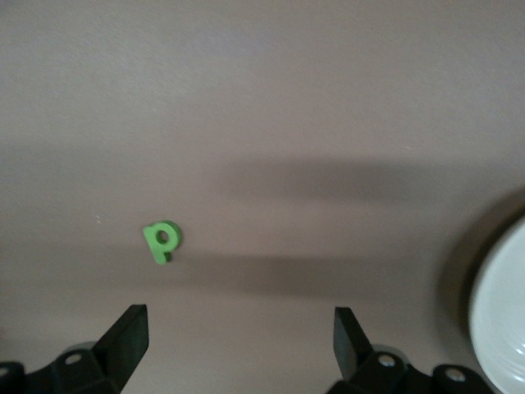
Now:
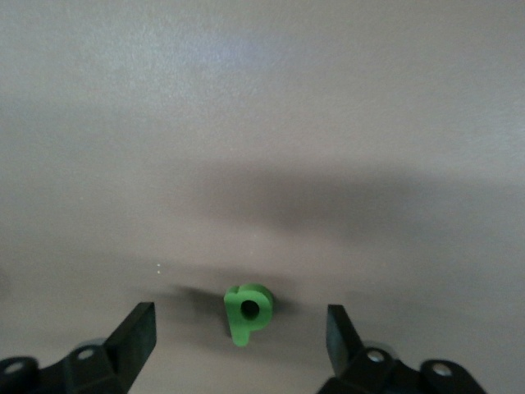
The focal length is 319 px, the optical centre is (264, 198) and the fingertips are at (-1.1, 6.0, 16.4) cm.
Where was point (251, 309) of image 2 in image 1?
[165, 238]
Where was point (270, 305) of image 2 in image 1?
[176, 233]
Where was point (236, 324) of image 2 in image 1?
[155, 248]
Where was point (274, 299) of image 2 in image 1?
[179, 229]
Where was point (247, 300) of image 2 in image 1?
[159, 230]
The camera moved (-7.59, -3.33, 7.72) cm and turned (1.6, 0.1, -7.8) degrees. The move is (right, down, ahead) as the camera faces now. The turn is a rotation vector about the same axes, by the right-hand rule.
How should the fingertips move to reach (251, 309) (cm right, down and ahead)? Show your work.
Match in image 1: (165, 238)
Lens distortion: small
With the camera's turn undone = (165, 238) rotated by (-1.6, -0.1, 7.8) degrees = (159, 233)
Shift in x = 159 - 251 = -92 px
Pixels from centre = 159 - 264 = -105 px
Depth = (focal length * move right - pixels from centre * move ahead) / shift = (319 * (-7.59) - (-105) * 7.72) / (-92) = (-2421.21 - (-810.6)) / (-92) = -1610.61 / (-92) = 17.5 cm
Right of the camera = (x - centre x) * depth / focal length = (251 - 264) * 17.5 / 319 = -0.7 cm
Down from the camera = (y - centre y) * depth / focal length = (309 - 198) * 17.5 / 319 = 6.1 cm
From the fingertips = (right, down, depth) - fingertips = (-0.7, 6.1, 17.5) - (-1.1, 6.0, 16.4) = (0.4, 0.1, 1.1) cm
Is that point where the fingertips would close? maybe
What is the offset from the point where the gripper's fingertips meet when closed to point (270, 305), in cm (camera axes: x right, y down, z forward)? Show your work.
Match in image 1: (176, 233)
Lens distortion: small
With the camera's turn undone = (176, 233) rotated by (-1.6, -0.1, 7.8) degrees = (171, 230)
Shift in x = 171 - 270 = -99 px
Pixels from centre = 171 - 264 = -93 px
Depth = (focal length * move right - pixels from centre * move ahead) / shift = (319 * (-7.59) - (-93) * 7.72) / (-99) = (-2421.21 - (-717.96)) / (-99) = -1703.25 / (-99) = 17.2 cm
Right of the camera = (x - centre x) * depth / focal length = (270 - 264) * 17.2 / 319 = 0.3 cm
Down from the camera = (y - centre y) * depth / focal length = (305 - 198) * 17.2 / 319 = 5.8 cm
From the fingertips = (right, down, depth) - fingertips = (0.3, 5.8, 17.2) - (-1.1, 6.0, 16.4) = (1.4, -0.2, 0.8) cm
Is that point where the fingertips would close? maybe
